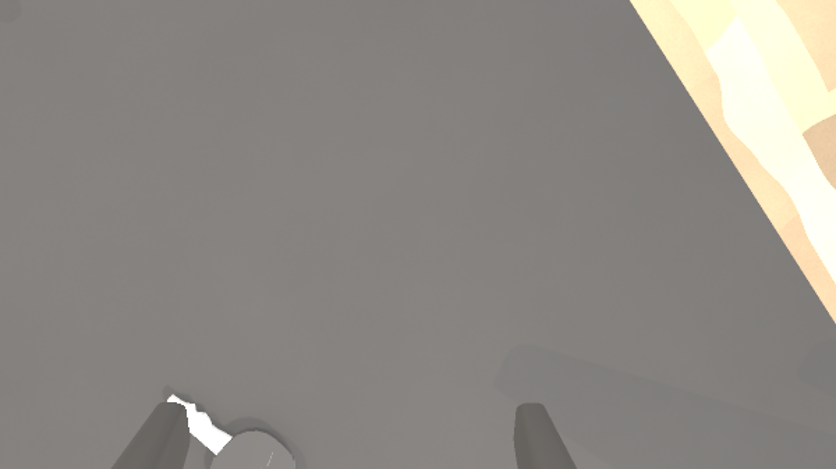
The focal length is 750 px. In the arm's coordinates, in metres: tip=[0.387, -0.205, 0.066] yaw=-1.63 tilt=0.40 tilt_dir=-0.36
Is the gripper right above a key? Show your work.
Key: pixel (244, 462)
Where the gripper would land: (336, 335)
Error right in the picture ≈ -0.030 m
Error up in the picture ≈ -0.041 m
Picture right, in the arm's axes = (cos(yaw), sin(yaw)) = (cos(-1.63), sin(-1.63)) = (-0.059, -0.998)
Picture up, in the arm's axes = (-sin(yaw), cos(yaw)) = (0.998, -0.059)
Move = error right × picture right + error up × picture up = -0.030 × (-0.059, -0.998) + (-0.041) × (0.998, -0.059) = (-0.039, 0.032) m
Target = tip + move = (0.387, -0.205) + (-0.039, 0.032) = (0.348, -0.173) m
Distance to move = √((-0.039)² + 0.032²) = 0.050 m
Lined up (within 0.02 m)? 0.050 ≥ 0.02, so no
